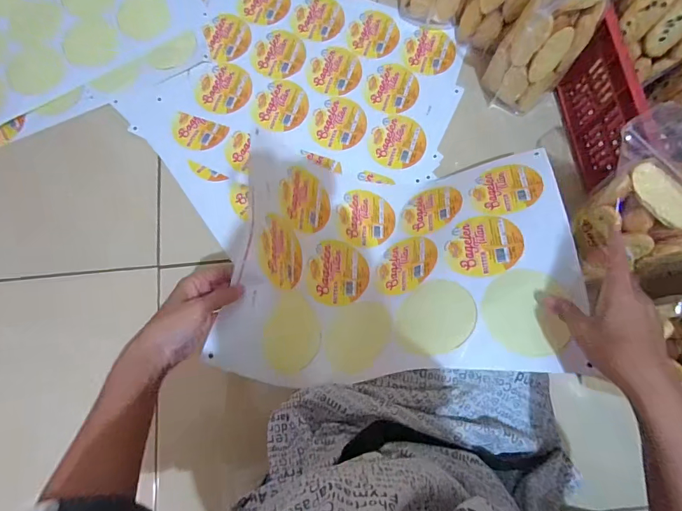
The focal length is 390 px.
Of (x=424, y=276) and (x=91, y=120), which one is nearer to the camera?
(x=424, y=276)

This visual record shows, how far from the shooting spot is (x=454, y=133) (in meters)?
0.682

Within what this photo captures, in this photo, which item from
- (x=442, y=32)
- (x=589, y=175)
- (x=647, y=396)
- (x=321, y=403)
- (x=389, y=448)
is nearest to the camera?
(x=647, y=396)

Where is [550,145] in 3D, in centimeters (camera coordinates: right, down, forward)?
(35.3, -18.6, 66.1)

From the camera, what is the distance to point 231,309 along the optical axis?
457 millimetres

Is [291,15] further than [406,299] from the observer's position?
Yes

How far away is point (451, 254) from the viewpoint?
0.504 m

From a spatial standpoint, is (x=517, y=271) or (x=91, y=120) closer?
(x=517, y=271)

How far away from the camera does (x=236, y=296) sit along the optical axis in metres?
0.459

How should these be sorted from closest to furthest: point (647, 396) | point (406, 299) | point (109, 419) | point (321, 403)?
point (647, 396), point (109, 419), point (321, 403), point (406, 299)

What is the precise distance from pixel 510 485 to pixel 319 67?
0.684 meters

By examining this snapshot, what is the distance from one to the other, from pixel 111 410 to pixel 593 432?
1.976 ft

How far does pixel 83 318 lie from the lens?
782 mm

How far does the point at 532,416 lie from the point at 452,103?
50.2 centimetres

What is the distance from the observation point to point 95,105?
2.162 feet

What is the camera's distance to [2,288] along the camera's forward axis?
2.307 ft

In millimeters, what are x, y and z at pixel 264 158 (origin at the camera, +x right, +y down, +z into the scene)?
(-99, -127, 513)

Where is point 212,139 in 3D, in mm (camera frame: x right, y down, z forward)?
(-214, -194, 655)

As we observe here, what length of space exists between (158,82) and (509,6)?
22.69 inches

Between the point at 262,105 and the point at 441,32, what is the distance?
0.348 meters

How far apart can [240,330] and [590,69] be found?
2.105ft

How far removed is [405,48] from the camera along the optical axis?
0.698m

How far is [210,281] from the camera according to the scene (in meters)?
0.448
